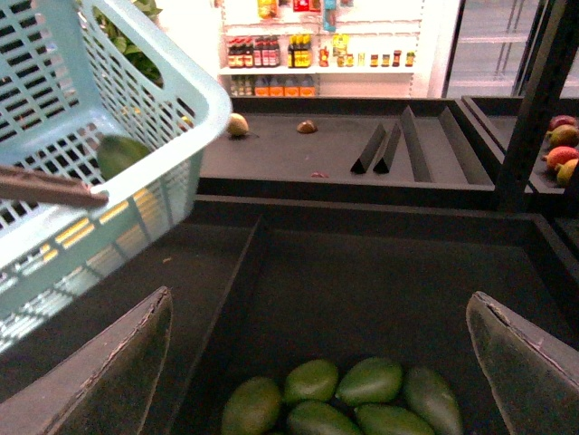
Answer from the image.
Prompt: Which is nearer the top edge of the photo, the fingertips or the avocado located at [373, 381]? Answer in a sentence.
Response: The fingertips are nearer the top of the photo than the avocado located at [373, 381].

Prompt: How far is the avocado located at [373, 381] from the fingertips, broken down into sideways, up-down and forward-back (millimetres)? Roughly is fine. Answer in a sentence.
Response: The TCP reaches the avocado located at [373, 381] after a tool-frame translation of 102 mm right, 353 mm down and 232 mm forward.

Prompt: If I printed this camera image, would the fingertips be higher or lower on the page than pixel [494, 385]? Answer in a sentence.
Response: The fingertips are higher in the camera image.

